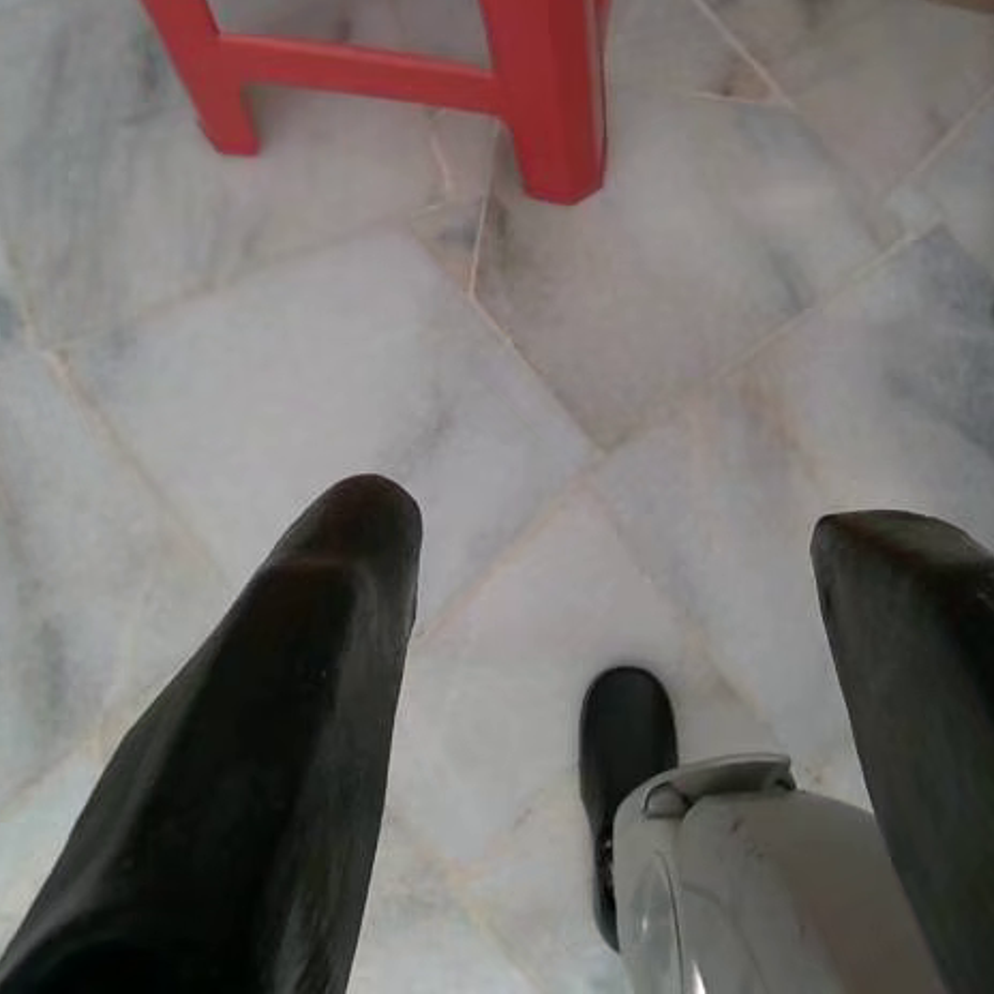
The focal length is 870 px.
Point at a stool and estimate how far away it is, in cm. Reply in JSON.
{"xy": [540, 9], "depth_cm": 51.1}
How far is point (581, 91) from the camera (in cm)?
59.2
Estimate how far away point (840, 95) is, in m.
0.715
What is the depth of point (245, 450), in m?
0.679
